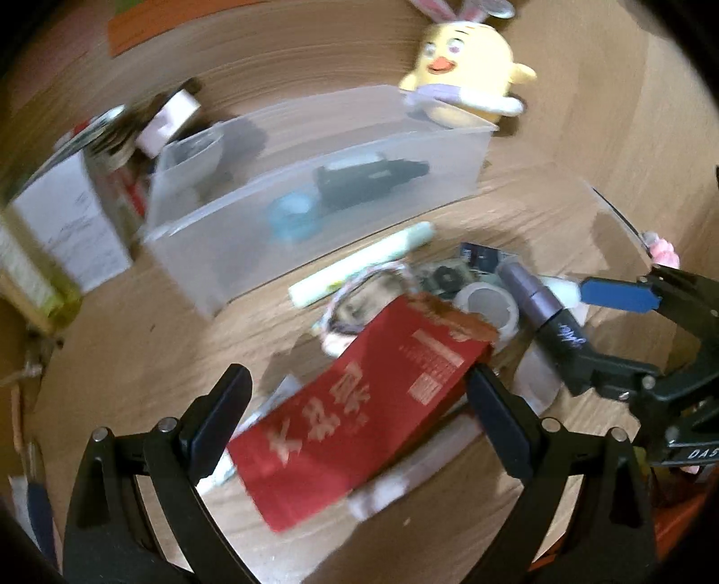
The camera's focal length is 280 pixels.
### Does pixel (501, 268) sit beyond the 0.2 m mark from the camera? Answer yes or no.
no

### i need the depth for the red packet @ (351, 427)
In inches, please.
Roughly 4.0 in from the viewpoint.

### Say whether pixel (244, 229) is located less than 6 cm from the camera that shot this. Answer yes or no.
no

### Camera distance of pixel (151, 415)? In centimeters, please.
It's about 12.6 cm away.

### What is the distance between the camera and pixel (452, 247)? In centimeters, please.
I'd estimate 19.8 cm.

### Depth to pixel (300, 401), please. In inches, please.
Close to 4.6 in.

